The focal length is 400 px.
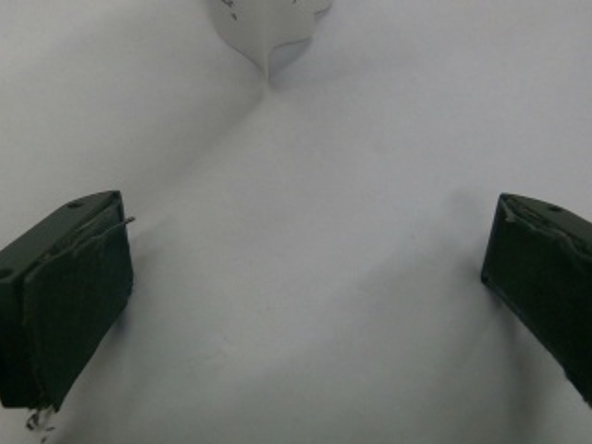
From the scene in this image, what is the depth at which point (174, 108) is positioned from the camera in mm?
120

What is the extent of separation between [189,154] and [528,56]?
11.8cm

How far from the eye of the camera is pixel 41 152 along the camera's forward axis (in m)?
0.11

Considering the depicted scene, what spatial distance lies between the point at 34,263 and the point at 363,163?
85 mm

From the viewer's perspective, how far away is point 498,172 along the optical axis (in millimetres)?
117

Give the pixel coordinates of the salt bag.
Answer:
(271,28)

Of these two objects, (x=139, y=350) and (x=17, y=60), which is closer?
(x=139, y=350)

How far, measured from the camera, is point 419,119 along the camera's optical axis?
124 mm

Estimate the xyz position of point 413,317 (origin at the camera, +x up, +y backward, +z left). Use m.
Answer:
(-0.023, -0.098, -0.028)

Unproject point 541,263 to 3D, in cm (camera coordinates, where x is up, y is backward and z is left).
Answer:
(-0.8, -7.6, -4.6)

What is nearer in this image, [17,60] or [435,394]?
[435,394]

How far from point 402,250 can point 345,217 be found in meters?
0.02

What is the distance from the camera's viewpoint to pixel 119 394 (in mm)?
87

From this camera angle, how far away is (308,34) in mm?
131

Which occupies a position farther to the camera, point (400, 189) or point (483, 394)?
point (400, 189)

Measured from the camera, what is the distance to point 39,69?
0.12 meters

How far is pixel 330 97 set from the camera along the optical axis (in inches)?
4.92

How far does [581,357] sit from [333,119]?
8.4cm
